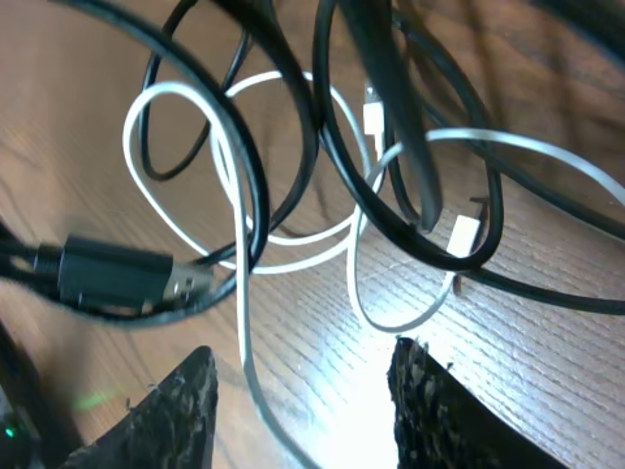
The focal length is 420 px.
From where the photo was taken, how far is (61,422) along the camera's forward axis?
376mm

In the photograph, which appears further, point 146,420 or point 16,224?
point 16,224

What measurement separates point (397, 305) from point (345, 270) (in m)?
0.03

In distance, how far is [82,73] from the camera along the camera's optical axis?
35.7 cm

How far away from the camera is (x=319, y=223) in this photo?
22.0cm

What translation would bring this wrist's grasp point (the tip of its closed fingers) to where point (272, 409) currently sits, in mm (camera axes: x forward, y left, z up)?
(142, 18, -64)

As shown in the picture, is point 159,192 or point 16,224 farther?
point 16,224

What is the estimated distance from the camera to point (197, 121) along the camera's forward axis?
27.3 cm

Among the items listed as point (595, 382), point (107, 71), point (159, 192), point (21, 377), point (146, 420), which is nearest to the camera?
point (146, 420)

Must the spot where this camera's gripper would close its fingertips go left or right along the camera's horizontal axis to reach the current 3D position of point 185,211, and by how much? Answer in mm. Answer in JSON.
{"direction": "left", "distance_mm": 80}

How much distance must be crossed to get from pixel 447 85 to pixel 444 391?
14.9cm

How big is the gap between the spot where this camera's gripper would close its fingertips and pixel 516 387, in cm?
11.5

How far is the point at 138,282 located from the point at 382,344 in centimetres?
12.1

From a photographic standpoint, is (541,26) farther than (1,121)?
No

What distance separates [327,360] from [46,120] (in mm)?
365

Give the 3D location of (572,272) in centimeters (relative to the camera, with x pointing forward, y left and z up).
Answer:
(15.9, -9.5, -1.4)

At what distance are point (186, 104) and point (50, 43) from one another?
226 mm

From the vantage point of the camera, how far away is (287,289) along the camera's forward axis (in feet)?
0.76

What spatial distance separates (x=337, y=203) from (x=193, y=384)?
14.7 centimetres

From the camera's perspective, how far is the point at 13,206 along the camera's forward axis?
0.44 meters

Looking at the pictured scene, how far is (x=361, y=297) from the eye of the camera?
0.677 ft

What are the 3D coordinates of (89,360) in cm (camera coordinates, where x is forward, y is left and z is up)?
(34.9, 19.0, -10.7)

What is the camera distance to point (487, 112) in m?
0.17

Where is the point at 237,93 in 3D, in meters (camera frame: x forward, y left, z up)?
(0.253, 0.045, 0.085)

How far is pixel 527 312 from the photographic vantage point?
16.7 centimetres

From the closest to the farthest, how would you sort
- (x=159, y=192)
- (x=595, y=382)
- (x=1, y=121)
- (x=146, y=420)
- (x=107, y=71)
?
(x=146, y=420), (x=595, y=382), (x=159, y=192), (x=107, y=71), (x=1, y=121)

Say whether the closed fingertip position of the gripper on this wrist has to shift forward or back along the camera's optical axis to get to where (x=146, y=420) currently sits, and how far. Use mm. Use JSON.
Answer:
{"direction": "back", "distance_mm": 33}
